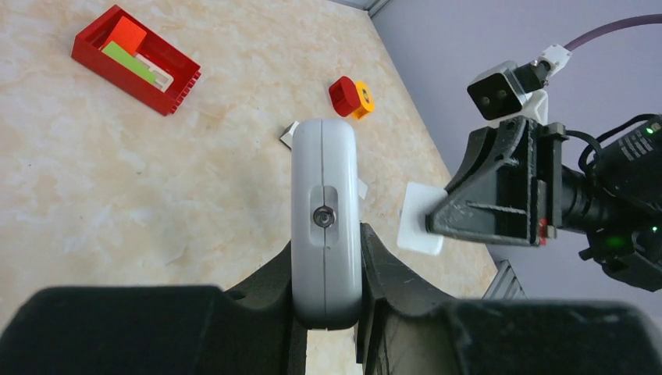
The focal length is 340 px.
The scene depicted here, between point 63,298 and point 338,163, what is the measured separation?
63 millimetres

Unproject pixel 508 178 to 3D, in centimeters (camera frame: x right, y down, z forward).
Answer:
(13.4, -0.7, 26.2)

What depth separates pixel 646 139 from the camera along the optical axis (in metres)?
0.256

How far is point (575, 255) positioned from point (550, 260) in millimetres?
52

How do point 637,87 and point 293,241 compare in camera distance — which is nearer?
point 293,241

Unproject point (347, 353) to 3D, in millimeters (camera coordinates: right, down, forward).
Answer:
(14, 204, 412)

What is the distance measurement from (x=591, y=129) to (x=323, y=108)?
1.769 feet

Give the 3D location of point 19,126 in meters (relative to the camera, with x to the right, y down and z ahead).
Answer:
(-0.262, -0.050, 0.277)

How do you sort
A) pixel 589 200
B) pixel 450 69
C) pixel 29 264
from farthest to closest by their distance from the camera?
pixel 450 69 → pixel 589 200 → pixel 29 264

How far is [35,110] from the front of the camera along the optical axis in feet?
0.946

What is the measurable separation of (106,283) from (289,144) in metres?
0.272

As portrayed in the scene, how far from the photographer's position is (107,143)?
317mm

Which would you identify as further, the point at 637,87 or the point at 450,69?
the point at 450,69

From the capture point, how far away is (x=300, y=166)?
0.088 meters

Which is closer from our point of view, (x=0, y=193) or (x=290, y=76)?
(x=0, y=193)

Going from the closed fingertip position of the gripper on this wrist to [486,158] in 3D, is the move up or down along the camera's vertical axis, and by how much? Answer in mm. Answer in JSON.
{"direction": "up", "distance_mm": 44}

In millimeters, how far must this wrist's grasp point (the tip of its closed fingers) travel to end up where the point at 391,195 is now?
466

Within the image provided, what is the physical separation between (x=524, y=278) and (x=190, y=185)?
31.43 inches

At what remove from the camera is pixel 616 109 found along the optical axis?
25.00 inches

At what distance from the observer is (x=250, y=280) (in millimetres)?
87

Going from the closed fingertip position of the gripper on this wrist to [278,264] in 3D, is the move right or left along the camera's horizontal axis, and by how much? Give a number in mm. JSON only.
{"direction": "left", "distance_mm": 17}

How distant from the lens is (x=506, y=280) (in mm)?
788

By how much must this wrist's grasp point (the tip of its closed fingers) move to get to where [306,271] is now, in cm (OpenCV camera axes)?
(-0.7, 0.1, -6.7)

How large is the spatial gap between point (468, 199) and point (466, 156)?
0.212ft

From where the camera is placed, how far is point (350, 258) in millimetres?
83

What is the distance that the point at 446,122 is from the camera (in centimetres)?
84.0

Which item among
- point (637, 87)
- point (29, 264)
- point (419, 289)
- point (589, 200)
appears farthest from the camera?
point (637, 87)
